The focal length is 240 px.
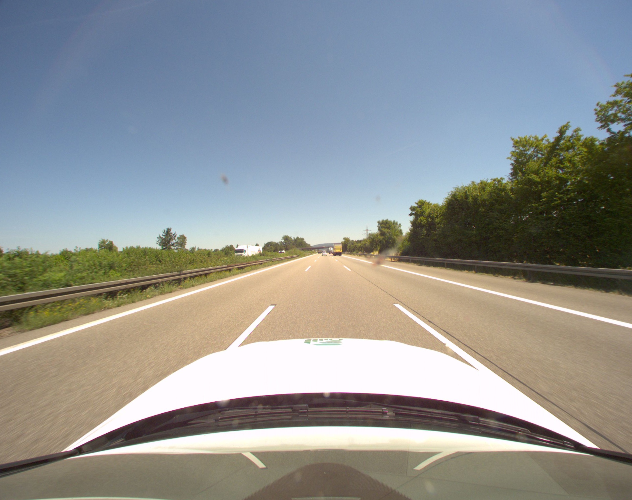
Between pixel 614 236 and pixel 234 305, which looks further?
pixel 614 236

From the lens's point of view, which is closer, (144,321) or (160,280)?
(144,321)

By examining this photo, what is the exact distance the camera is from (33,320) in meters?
5.11

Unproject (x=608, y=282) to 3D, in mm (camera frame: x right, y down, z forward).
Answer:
(12457, 1452, 10212)

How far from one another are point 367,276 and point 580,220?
422 inches

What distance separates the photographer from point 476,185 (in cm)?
2117

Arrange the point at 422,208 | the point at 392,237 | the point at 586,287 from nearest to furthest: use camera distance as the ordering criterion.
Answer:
1. the point at 586,287
2. the point at 422,208
3. the point at 392,237

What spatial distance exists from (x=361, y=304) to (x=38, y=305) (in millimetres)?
7772

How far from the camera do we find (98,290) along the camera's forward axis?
22.4 feet

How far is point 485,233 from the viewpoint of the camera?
18.2 m

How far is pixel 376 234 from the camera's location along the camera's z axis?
211ft

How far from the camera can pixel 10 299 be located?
4.90 meters

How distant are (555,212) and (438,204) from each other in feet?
47.7

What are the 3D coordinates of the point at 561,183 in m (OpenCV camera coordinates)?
(13.51, -3.58, 13.23)

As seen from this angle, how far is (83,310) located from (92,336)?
2.31 m

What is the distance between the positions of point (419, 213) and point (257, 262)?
21369 millimetres

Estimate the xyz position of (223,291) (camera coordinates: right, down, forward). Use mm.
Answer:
(-3790, 1655, 9250)

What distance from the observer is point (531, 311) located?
5.63 meters

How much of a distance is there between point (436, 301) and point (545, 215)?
38.8 feet

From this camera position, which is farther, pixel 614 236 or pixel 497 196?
pixel 497 196

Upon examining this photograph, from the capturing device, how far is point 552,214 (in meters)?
13.0

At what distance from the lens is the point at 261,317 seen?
18.1 ft

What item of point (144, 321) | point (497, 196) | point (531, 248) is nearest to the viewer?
point (144, 321)
